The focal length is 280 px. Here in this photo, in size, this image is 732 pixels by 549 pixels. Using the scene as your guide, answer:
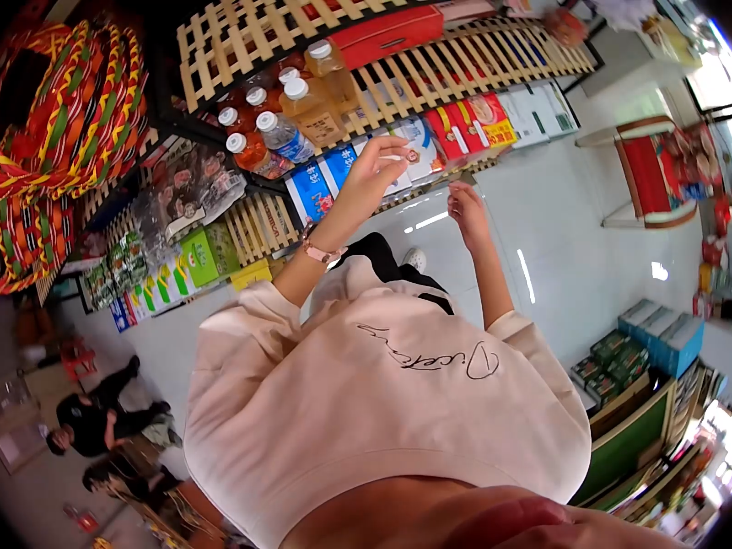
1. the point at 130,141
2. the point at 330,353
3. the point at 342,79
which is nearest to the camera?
the point at 330,353

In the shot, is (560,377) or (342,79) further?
(342,79)

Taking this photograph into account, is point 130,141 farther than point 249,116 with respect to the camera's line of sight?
No

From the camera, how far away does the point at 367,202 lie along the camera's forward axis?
0.991 ft

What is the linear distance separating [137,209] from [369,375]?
104.6cm

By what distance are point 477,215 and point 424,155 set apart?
39.6 centimetres

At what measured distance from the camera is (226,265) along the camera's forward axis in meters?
0.989

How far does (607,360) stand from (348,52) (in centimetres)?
215.0

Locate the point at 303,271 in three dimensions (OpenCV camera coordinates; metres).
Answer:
(-0.082, -0.004, 0.364)

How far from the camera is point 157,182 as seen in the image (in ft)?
2.333

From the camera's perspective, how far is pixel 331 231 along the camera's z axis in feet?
1.049

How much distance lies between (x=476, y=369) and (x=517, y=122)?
88.3cm

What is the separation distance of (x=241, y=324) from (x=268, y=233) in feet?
2.660

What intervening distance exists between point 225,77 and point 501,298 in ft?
2.062

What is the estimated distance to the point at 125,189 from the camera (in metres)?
0.667

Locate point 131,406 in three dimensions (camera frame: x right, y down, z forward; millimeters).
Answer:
(-2143, 1209, 1669)

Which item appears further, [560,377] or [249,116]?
[249,116]

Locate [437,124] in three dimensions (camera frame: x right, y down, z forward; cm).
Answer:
(19.8, -41.2, 67.7)

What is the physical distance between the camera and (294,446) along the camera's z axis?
0.168 meters

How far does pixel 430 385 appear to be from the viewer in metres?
0.241

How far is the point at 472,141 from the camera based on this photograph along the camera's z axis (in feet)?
2.215

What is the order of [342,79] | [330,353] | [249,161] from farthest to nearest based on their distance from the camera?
[249,161] > [342,79] > [330,353]

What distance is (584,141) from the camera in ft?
3.909
